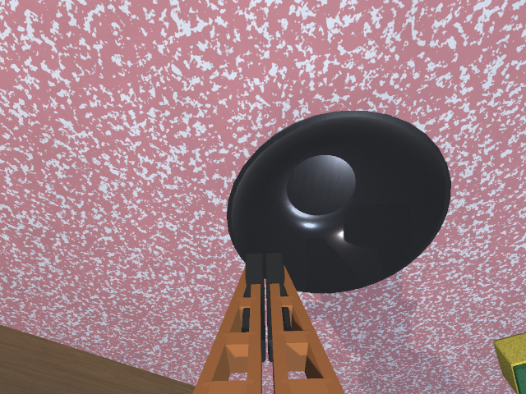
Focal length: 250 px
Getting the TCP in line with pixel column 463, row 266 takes twenty-one centimetres to the right and thirteen centimetres down.
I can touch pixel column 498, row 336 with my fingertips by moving thirty-two centimetres to the right, twenty-six centimetres down and eleven centimetres forward.
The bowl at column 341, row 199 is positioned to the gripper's right.
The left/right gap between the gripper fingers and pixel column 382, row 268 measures ten centimetres to the right.
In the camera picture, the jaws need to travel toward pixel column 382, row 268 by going down.
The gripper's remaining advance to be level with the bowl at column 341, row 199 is eleven centimetres.
